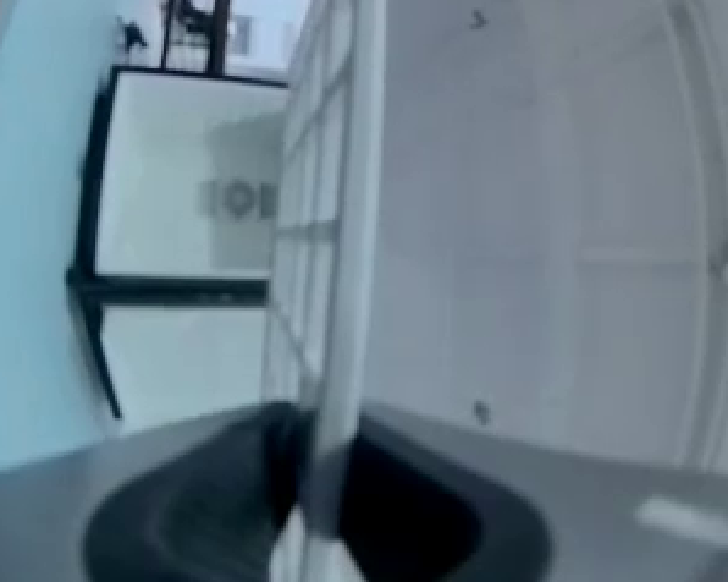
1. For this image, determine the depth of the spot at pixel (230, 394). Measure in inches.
29 inches
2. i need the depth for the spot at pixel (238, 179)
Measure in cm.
80 centimeters
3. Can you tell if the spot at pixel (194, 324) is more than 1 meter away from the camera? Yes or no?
no
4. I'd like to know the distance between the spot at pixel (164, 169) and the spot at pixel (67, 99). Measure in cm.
33 centimeters
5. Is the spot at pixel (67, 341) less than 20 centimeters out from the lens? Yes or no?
no
